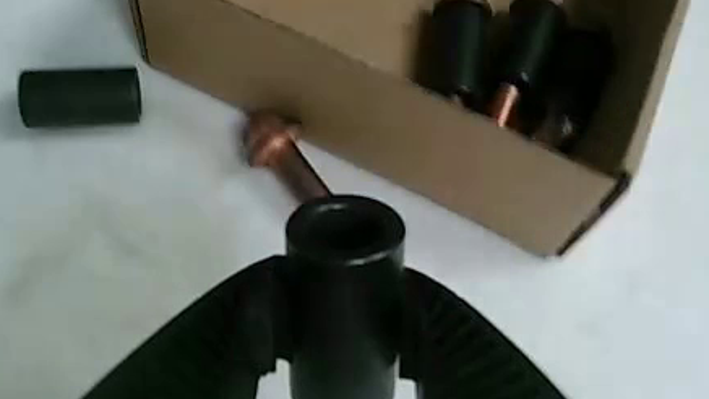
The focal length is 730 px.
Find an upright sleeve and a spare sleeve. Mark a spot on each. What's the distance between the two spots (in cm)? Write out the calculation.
Upright sleeve: pixel (346, 359), depth ≈ 12.9 cm
Spare sleeve: pixel (78, 98), depth ≈ 22.6 cm
Difference in the image plane ≈ 10.3 cm
Depth difference = 22.6 - 12.9 = 9.7 cm
Distance = √(difference in the image plane² + depth difference²) = √(10.3² + 9.7²) = 14.1 cm
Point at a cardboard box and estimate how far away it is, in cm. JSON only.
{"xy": [322, 65], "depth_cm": 21.0}
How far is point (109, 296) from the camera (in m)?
0.212
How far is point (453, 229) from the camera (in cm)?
23.9
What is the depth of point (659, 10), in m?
0.237
